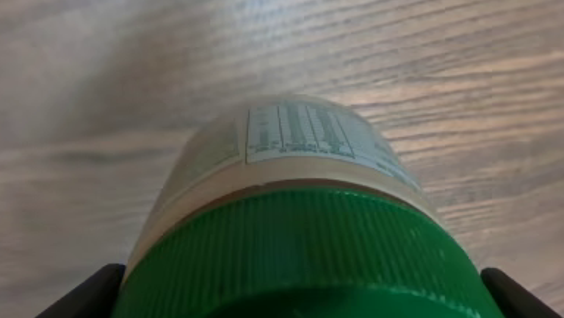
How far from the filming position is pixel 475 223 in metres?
0.314

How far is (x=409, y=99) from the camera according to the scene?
0.926 ft

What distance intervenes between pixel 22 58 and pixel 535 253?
34.1 centimetres

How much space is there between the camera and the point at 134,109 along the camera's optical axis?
0.854ft

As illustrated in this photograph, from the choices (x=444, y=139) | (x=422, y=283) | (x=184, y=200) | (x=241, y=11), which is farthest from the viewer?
(x=444, y=139)

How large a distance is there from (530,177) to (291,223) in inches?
11.56

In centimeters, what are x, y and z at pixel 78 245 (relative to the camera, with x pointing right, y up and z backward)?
(-11.4, -4.8, -27.7)

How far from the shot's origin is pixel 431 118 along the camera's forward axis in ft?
0.945

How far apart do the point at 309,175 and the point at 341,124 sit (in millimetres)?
33

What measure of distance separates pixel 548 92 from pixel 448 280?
0.279m

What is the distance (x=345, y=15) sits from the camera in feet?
0.861

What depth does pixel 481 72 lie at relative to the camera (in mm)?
284

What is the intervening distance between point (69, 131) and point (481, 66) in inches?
9.43

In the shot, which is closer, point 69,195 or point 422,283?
point 422,283

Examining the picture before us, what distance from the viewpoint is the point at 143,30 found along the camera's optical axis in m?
0.249

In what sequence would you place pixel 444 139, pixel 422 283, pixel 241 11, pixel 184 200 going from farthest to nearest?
pixel 444 139 → pixel 241 11 → pixel 184 200 → pixel 422 283

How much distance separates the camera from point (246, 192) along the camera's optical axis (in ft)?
0.251

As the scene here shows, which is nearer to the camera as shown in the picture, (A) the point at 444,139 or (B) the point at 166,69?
(B) the point at 166,69

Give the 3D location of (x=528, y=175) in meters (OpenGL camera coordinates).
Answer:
(0.164, -0.011, -0.310)

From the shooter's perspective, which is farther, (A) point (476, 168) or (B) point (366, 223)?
(A) point (476, 168)

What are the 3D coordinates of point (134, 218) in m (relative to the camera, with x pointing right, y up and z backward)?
(-0.083, -0.033, -0.278)

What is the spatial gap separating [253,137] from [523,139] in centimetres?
26.4

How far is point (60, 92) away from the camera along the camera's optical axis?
0.827ft
